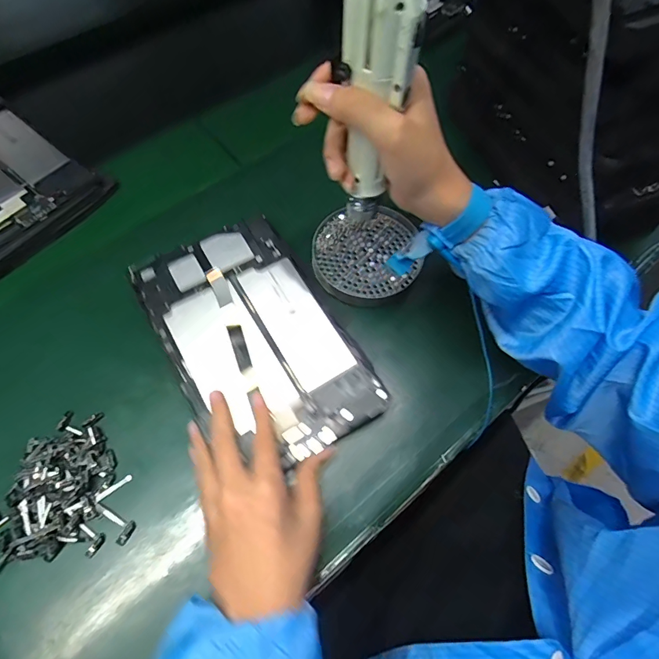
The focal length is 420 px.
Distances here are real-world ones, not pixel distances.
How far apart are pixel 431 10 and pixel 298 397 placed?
0.623m

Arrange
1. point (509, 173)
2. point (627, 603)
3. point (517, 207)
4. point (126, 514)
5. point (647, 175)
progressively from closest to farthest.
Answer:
1. point (627, 603)
2. point (517, 207)
3. point (126, 514)
4. point (647, 175)
5. point (509, 173)

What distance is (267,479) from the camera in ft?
0.974

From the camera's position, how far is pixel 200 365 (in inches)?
14.84

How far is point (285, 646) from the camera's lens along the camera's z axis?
0.257 m

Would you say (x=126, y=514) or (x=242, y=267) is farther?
(x=242, y=267)

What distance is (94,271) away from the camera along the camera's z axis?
1.446 feet

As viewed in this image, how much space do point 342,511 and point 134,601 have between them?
0.174m

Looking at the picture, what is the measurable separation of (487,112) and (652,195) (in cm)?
18.3

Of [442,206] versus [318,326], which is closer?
[442,206]

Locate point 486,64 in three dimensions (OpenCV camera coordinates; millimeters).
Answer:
(175, -296, 468)

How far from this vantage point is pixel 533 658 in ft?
0.896

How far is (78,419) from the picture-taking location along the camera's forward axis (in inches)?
14.75

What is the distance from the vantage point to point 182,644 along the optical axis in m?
0.260

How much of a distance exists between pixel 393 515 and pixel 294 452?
10.1 centimetres

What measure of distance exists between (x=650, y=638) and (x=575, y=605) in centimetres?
7.0

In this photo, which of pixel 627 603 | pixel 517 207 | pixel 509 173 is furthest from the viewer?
pixel 509 173

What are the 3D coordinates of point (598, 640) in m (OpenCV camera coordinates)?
(0.159, 0.183, 0.247)

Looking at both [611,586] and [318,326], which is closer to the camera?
[611,586]

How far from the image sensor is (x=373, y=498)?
0.358 m

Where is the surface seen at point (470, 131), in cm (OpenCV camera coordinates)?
(16.2, -22.7, 48.0)

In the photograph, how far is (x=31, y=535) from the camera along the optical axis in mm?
330

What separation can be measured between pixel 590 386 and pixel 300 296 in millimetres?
262
